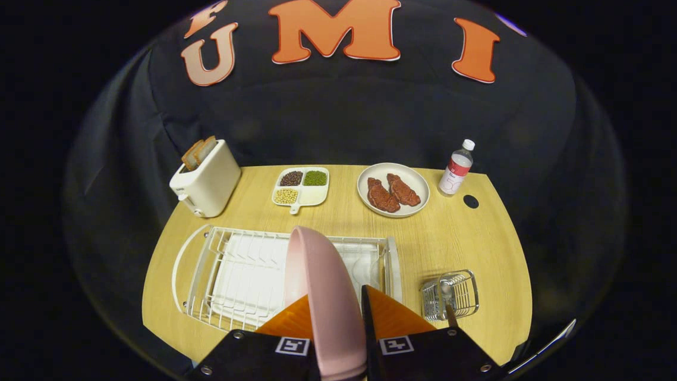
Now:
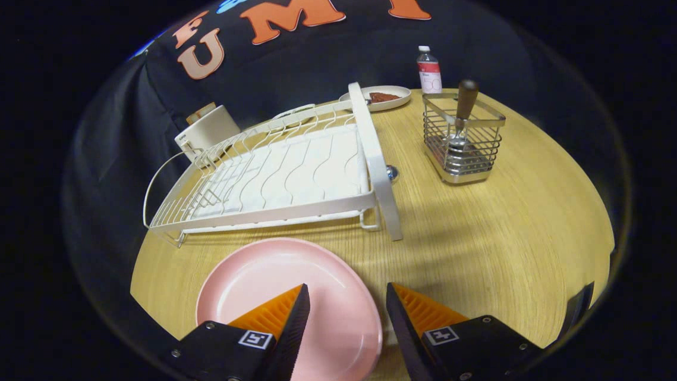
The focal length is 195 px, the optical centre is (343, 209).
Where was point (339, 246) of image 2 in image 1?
hidden
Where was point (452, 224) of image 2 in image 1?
hidden
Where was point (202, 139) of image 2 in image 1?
[203, 193]
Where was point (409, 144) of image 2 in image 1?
[410, 279]
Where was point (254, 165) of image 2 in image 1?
[267, 256]
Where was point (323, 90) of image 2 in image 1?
[337, 144]
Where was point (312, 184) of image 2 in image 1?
hidden
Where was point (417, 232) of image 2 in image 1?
hidden
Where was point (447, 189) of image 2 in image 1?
hidden
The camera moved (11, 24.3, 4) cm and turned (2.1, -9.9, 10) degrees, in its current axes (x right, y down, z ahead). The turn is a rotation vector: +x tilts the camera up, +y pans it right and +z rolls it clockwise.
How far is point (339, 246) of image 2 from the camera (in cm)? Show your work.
Same point in image 1: hidden, so can't triangulate
Estimated depth ≈ 18.2 cm
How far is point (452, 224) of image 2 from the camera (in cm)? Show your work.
Same point in image 1: hidden, so can't triangulate
Estimated depth ≈ 16.4 cm
